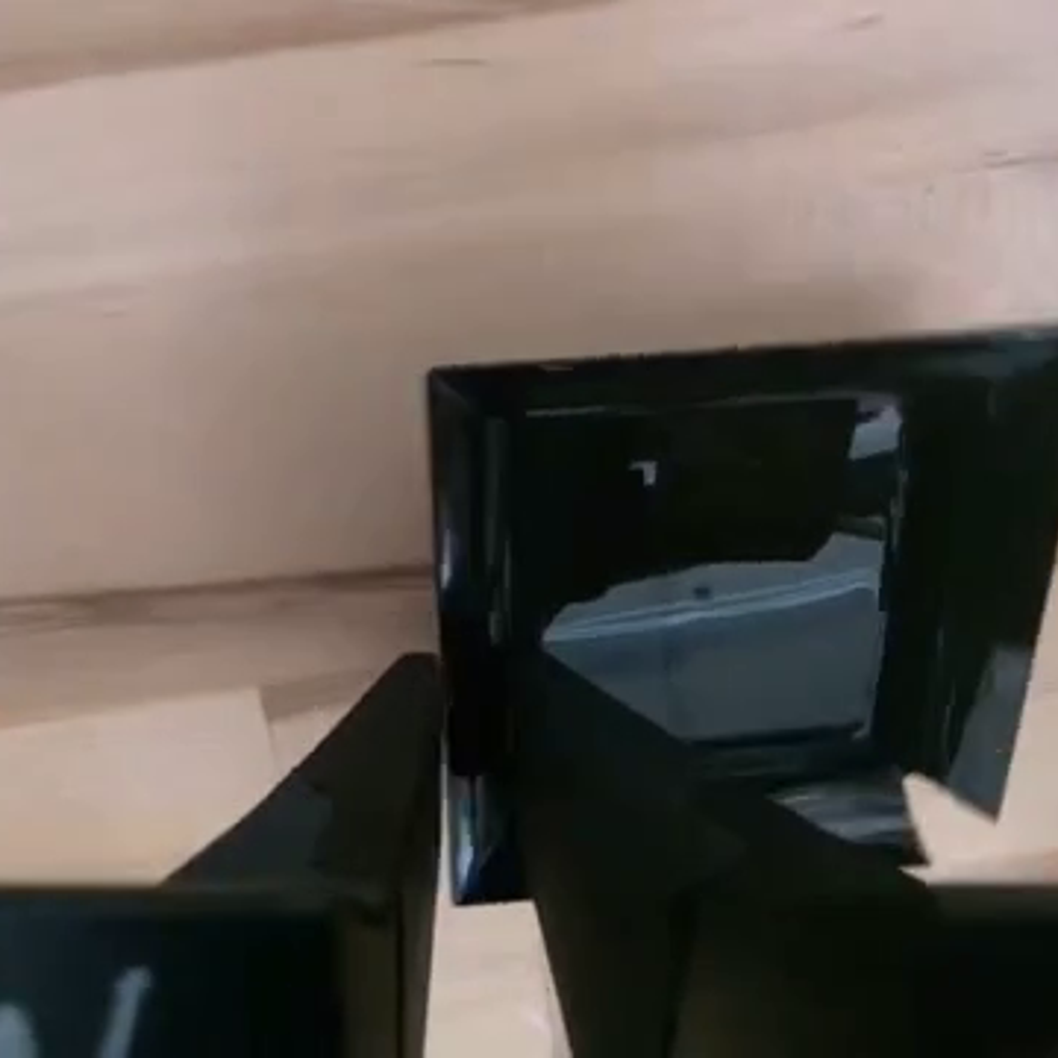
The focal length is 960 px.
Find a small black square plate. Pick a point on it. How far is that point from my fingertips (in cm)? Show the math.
Where the fingertips would meet: pixel (481, 706), depth ≈ 11.0 cm
Small black square plate: pixel (747, 524), depth ≈ 9.5 cm
Forward = object depth - fingertip depth = 9.5 - 11.0 = -1.5 cm
Right of the fingertips ≈ 2.5 cm
Down from the fingertips ≈ -2.1 cm
Straight-line distance = √(forward² + right² + down²) = √((-1.5)² + 2.5² + (-2.1)²) = 3.6 cm
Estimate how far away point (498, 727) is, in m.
0.10
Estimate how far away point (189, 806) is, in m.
0.12
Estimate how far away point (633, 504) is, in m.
0.09
